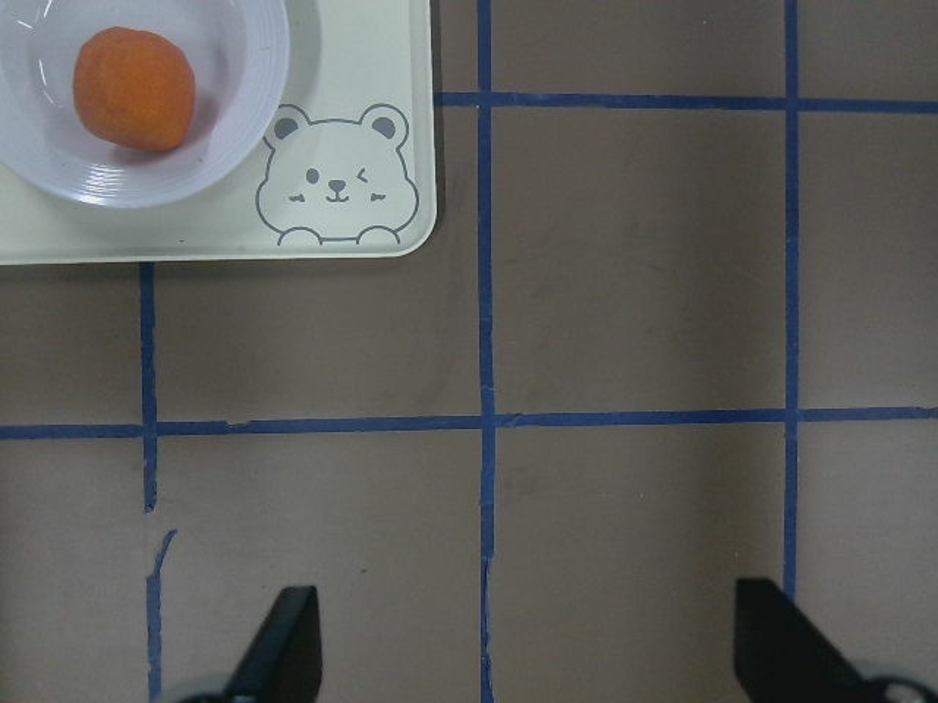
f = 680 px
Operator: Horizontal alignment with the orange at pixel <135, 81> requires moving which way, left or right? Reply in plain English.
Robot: Left.
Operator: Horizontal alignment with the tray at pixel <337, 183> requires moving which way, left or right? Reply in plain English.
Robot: Left.
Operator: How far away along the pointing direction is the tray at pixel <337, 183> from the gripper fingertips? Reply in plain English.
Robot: About 0.351 m, forward only.
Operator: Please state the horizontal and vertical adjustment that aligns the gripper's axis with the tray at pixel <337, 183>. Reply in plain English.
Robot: Shift 0.110 m left and 0.141 m up.
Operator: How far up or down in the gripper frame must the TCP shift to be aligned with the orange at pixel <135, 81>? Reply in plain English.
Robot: 0.194 m up relative to the gripper axis.
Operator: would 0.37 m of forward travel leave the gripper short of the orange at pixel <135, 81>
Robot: no
